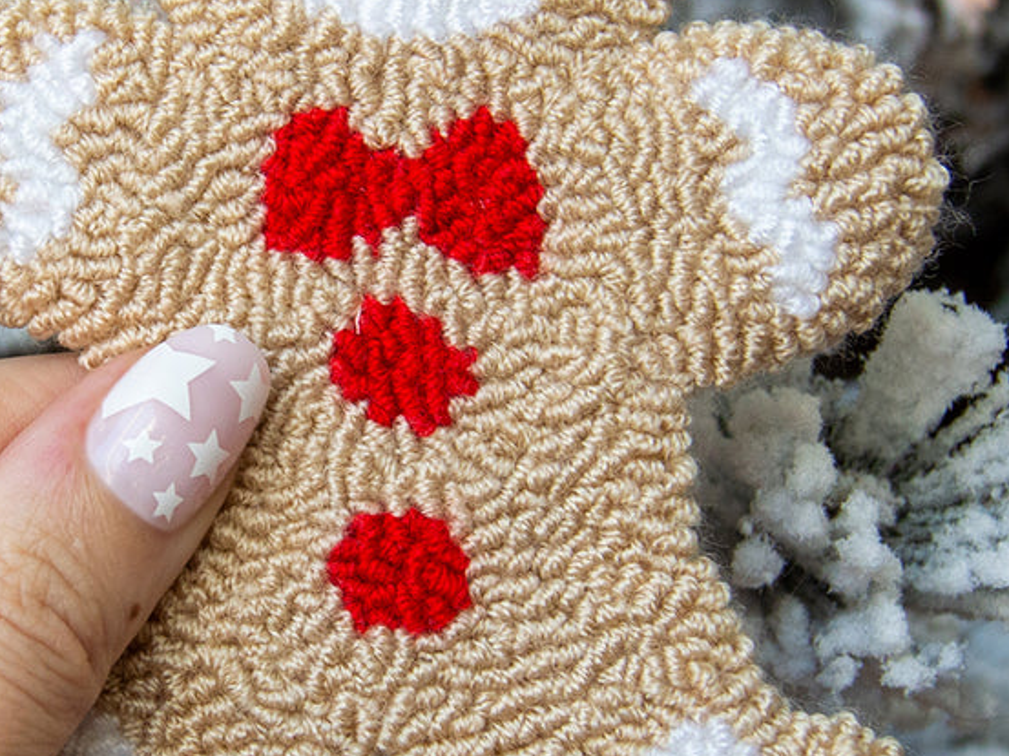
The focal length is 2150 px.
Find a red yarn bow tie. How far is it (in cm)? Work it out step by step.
Location: (400, 187)
Edge pixels: (261, 179), (539, 201)
Apparent size = √((539 − 261)² + (201 − 179)²) = 279 px
Physical size ≈ 2.6 cm
Depth = focal length × physical size / apparent size = 2150 × 2.6 / 279 = 20.0 cm
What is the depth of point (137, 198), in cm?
20.0
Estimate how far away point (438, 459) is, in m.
0.200
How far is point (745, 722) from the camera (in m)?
0.197
